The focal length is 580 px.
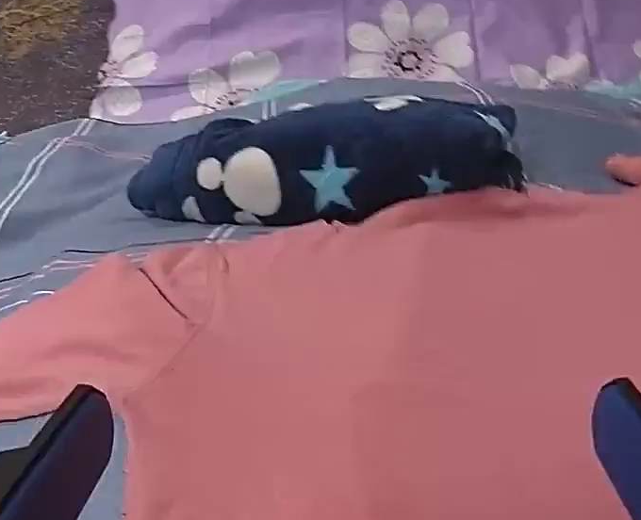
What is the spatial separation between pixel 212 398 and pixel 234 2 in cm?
92.6

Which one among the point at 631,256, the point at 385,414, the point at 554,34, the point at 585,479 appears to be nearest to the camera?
the point at 585,479

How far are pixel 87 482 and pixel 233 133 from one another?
48.9cm

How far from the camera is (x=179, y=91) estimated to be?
3.351 ft

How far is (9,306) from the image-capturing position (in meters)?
0.46

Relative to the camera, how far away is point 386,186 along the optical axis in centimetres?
47.8

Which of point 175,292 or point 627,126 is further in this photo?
point 627,126

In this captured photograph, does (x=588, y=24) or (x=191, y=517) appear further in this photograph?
(x=588, y=24)

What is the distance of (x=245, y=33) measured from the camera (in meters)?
1.05

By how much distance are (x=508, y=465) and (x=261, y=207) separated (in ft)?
1.15

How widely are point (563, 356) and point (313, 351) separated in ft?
0.48

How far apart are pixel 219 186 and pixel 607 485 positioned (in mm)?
425

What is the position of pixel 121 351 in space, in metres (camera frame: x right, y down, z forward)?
(-0.129, 0.060, 0.357)

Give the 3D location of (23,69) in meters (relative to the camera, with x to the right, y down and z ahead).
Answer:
(-0.631, -0.388, 1.059)

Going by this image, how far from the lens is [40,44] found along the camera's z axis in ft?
3.48

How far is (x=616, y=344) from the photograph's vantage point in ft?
1.01

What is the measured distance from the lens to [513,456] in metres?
0.26

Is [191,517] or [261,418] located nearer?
[191,517]

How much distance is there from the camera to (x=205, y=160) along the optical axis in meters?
0.55

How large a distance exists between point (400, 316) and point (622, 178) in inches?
14.83

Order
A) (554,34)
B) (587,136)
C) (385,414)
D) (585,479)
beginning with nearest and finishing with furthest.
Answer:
(585,479)
(385,414)
(587,136)
(554,34)

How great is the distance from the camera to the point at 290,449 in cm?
28.0

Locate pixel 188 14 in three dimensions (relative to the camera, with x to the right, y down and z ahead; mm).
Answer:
(-265, -476, 1047)
